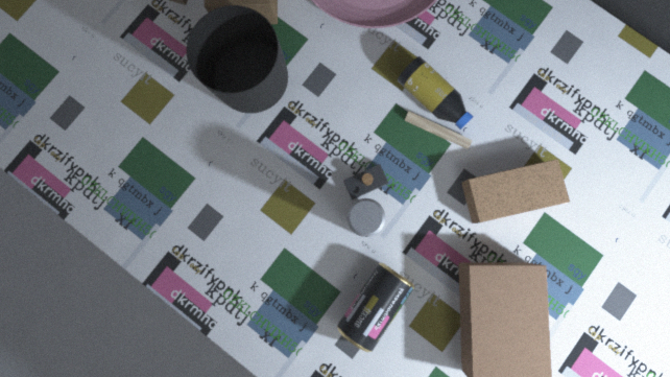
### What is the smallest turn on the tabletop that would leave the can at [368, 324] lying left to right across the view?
55°

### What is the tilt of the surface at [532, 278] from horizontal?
0°

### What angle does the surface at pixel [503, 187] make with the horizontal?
0°

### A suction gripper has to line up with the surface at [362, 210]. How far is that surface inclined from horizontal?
0°

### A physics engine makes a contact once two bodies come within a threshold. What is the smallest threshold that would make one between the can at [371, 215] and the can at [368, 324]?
0.044 m

